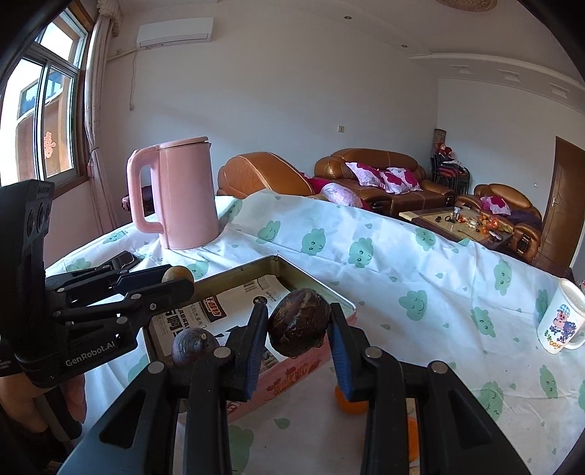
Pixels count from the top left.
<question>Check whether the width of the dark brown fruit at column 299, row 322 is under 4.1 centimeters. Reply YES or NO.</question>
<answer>YES</answer>
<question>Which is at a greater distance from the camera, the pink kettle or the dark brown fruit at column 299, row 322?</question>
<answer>The pink kettle lies farther out.</answer>
